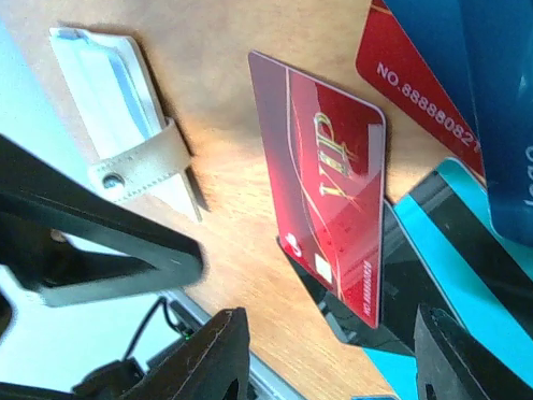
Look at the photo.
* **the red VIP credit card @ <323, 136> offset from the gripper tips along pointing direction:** 38 mm
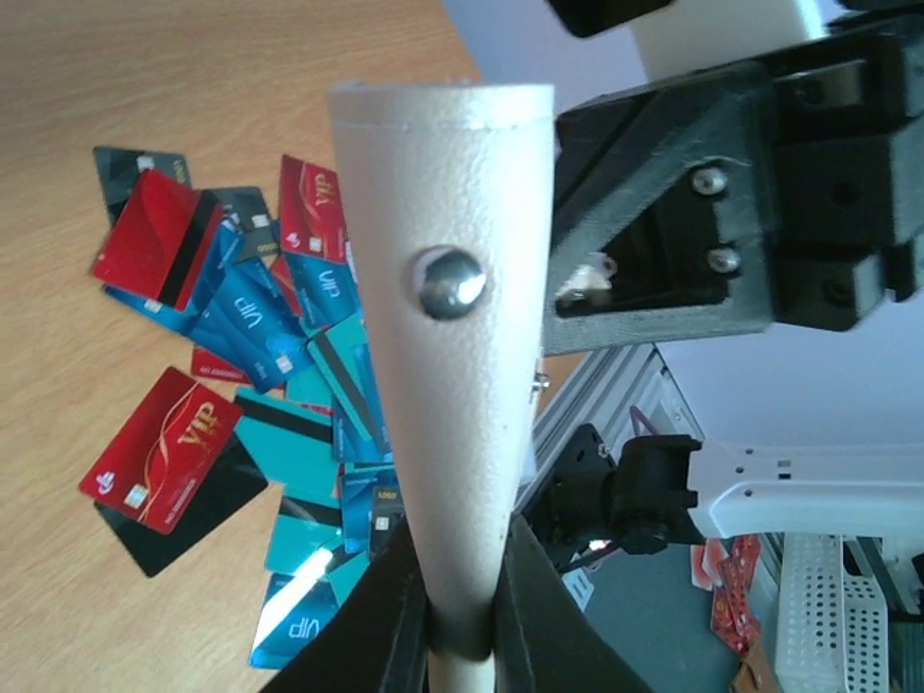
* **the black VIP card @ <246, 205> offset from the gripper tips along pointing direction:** 334 mm
